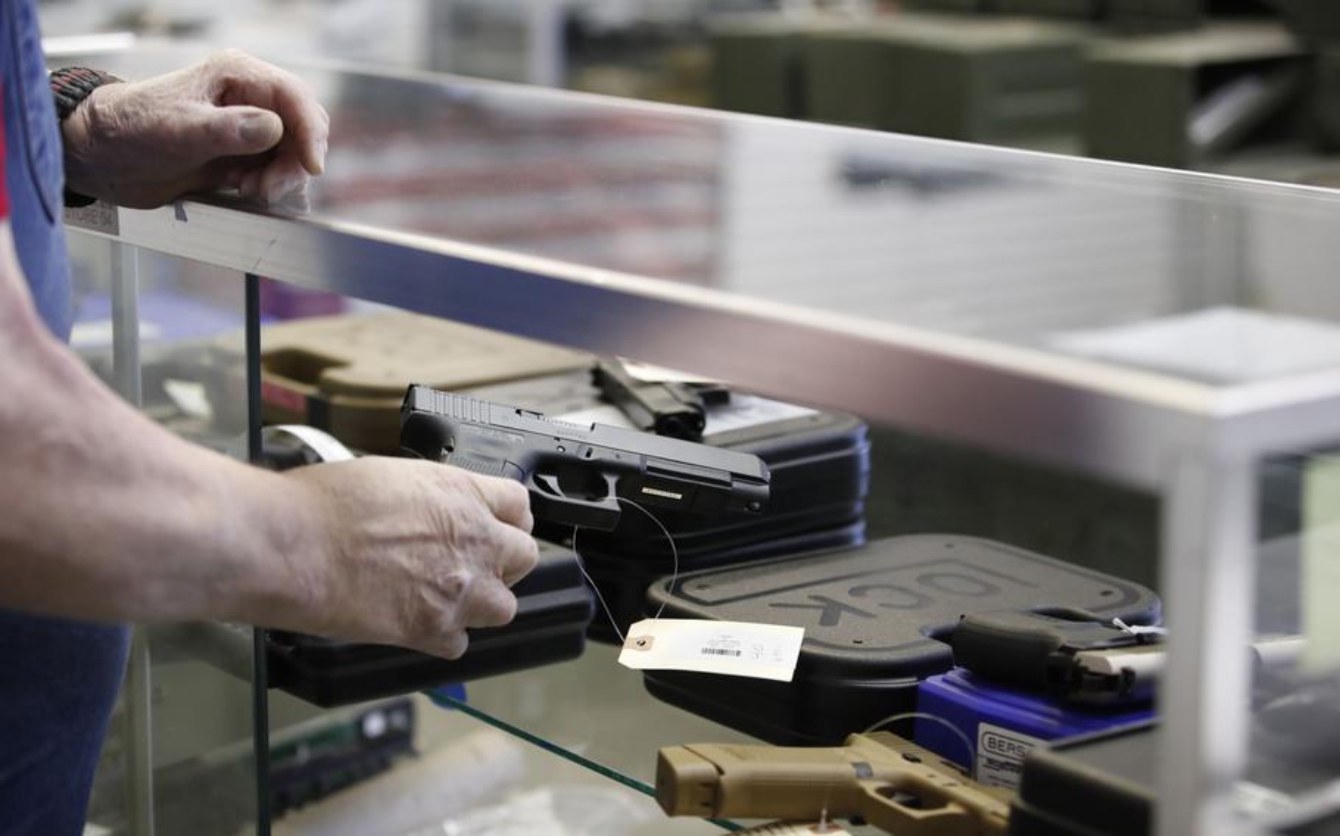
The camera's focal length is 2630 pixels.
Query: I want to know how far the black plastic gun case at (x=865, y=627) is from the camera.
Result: approximately 1.27 metres
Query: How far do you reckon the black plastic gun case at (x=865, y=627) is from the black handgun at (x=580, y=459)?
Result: approximately 0.17 metres
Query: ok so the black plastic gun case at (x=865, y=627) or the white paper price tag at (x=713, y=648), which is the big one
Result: the black plastic gun case
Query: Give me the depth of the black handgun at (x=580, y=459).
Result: approximately 1.20 metres
